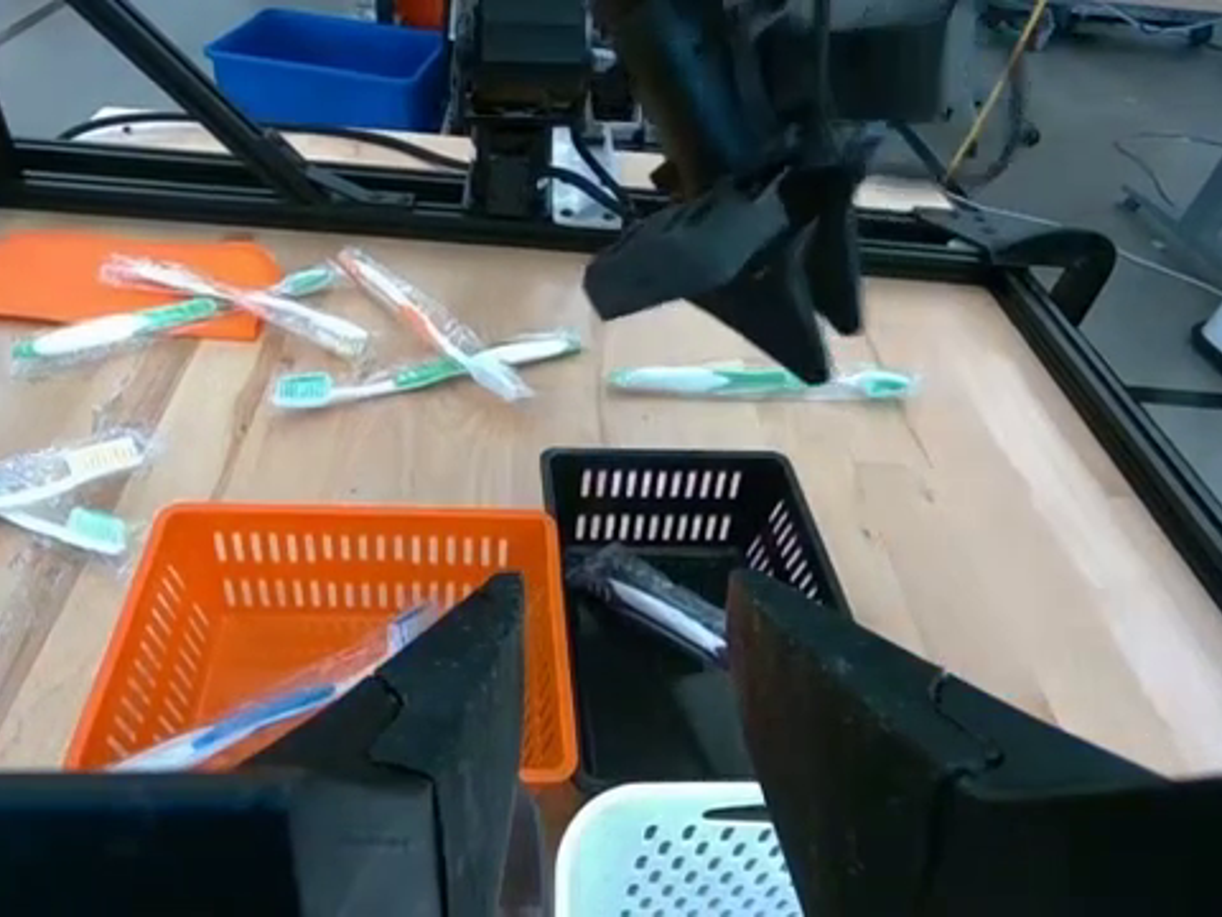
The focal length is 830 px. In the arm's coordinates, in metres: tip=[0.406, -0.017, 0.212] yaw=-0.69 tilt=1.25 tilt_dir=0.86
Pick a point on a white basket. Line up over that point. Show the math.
White basket: pixel (655, 862)
Going straight down, the gripper lands: below the picture
Offset right in the picture ≈ 0.033 m
Offset up in the picture ≈ 0.037 m
Picture right, in the arm's axes = (cos(yaw), sin(yaw)) = (cos(-0.69), sin(-0.69)) = (0.771, -0.637)
Picture up, in the arm's axes = (-sin(yaw), cos(yaw)) = (0.637, 0.771)
Move = offset right * picture right + offset up * picture up = 0.033 * (0.771, -0.637) + 0.037 * (0.637, 0.771) = (0.049, 0.008) m
Goal = tip + move = (0.406, -0.017) + (0.049, 0.008) = (0.455, -0.009) m
Length of the move = sqrt(0.049^2 + 0.008^2) = 0.050 m
Already lined up (within 0.02 m)? 0.050 >= 0.02, so no
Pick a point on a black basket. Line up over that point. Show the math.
Black basket: pixel (706, 510)
Going straight down, the gripper lands: below the picture
Offset right in the picture ≈ 0.077 m
Offset up in the picture ≈ 0.209 m
Picture right, in the arm's axes = (cos(yaw), sin(yaw)) = (cos(-0.69), sin(-0.69)) = (0.771, -0.637)
Picture up, in the arm's axes = (-sin(yaw), cos(yaw)) = (0.637, 0.771)
Move = offset right * picture right + offset up * picture up = 0.077 * (0.771, -0.637) + 0.209 * (0.637, 0.771) = (0.193, 0.112) m
Goal = tip + move = (0.406, -0.017) + (0.193, 0.112) = (0.599, 0.095) m
Length of the move = sqrt(0.193^2 + 0.112^2) = 0.223 m
Already lined up (within 0.02 m)? 0.223 >= 0.02, so no
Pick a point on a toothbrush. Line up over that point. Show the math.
Toothbrush: pixel (304, 390)
Going straight down, the gripper lands: below the picture
Offset right in the picture ≈ -0.130 m
Offset up in the picture ≈ 0.300 m
Picture right, in the arm's axes = (cos(yaw), sin(yaw)) = (cos(-0.69), sin(-0.69)) = (0.771, -0.637)
Picture up, in the arm's axes = (-sin(yaw), cos(yaw)) = (0.637, 0.771)
Move = offset right * picture right + offset up * picture up = -0.130 * (0.771, -0.637) + 0.300 * (0.637, 0.771) = (0.091, 0.314) m
Goal = tip + move = (0.406, -0.017) + (0.091, 0.314) = (0.497, 0.297) m
Length of the move = sqrt(0.091^2 + 0.314^2) = 0.327 m
Already lined up (within 0.02 m)? 0.327 >= 0.02, so no
